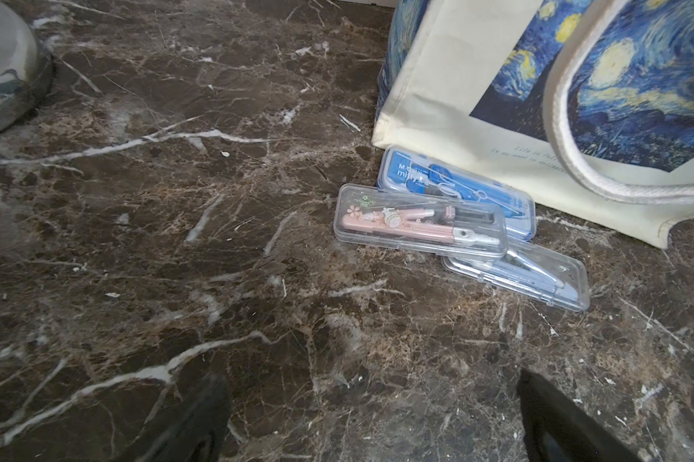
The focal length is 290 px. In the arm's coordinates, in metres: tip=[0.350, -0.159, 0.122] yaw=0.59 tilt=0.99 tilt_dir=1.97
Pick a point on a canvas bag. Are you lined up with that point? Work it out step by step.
Canvas bag: pixel (678, 97)
Where the gripper would land if lowered straight down: (328, 392)
Error right in the picture ≈ 0.233 m
Error up in the picture ≈ 0.180 m
Picture right, in the arm's axes = (cos(yaw), sin(yaw)) = (cos(0.59), sin(0.59)) = (0.831, 0.556)
Picture up, in the arm's axes = (-sin(yaw), cos(yaw)) = (-0.556, 0.831)
Move = error right × picture right + error up × picture up = 0.233 × (0.831, 0.556) + 0.180 × (-0.556, 0.831) = (0.094, 0.279) m
New position = tip + move = (0.350, -0.159) + (0.094, 0.279) = (0.444, 0.120) m
Length of the move = √(0.094² + 0.279²) = 0.294 m
Lined up (within 0.02 m)? 0.294 ≥ 0.02, so no
